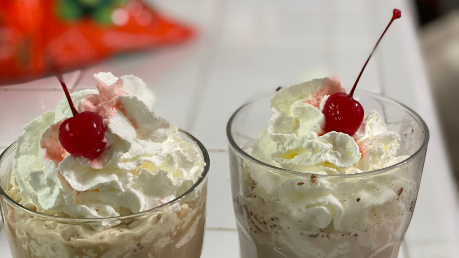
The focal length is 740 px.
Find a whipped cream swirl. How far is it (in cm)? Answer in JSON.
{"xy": [114, 172], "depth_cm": 30.7}
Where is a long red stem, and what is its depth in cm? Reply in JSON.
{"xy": [394, 17], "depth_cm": 34.1}
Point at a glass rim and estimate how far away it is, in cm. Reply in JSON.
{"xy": [331, 176], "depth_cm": 31.2}
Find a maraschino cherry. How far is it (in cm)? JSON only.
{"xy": [347, 105], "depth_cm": 33.0}
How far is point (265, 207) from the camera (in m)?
0.330
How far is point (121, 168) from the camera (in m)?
0.305
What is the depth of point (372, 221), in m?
0.322
